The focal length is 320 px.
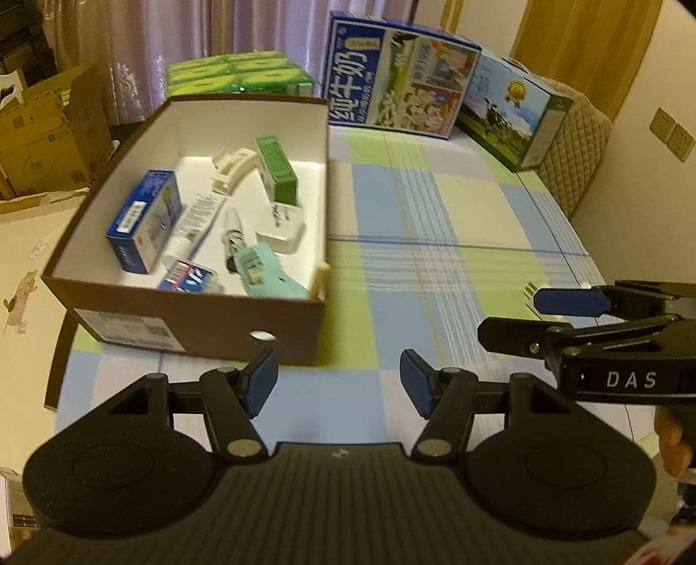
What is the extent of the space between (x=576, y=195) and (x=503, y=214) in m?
0.633

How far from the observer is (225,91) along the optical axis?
453 millimetres

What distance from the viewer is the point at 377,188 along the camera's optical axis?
0.489 meters

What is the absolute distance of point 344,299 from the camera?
364 mm

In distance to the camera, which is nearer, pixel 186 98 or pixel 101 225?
pixel 101 225

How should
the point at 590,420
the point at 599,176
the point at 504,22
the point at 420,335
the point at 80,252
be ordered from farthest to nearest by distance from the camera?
the point at 599,176
the point at 504,22
the point at 420,335
the point at 80,252
the point at 590,420

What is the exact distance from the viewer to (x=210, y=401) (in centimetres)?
7.6

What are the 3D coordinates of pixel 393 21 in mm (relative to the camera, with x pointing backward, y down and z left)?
(-441, -457, -89)

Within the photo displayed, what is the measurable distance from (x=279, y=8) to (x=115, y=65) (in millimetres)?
844

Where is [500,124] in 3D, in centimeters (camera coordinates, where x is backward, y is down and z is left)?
(-57.5, -32.5, -33.3)

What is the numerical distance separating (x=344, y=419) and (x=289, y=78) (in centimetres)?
54.5

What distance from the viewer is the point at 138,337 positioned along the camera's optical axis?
0.835ft

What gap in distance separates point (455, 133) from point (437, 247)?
15.48 inches

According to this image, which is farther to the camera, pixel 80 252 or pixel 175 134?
pixel 175 134

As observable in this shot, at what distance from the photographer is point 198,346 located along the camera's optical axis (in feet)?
0.878

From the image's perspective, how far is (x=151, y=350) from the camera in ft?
0.926

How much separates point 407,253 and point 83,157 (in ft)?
3.517

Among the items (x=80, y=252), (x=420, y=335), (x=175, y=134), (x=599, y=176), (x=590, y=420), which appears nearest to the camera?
(x=590, y=420)

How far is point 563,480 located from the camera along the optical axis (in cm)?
4.2

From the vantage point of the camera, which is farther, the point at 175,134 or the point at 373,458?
the point at 175,134

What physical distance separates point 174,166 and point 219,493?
0.522 meters

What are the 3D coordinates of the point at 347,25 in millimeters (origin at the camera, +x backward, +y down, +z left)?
(-420, -419, -8)

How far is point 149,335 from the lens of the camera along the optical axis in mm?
252
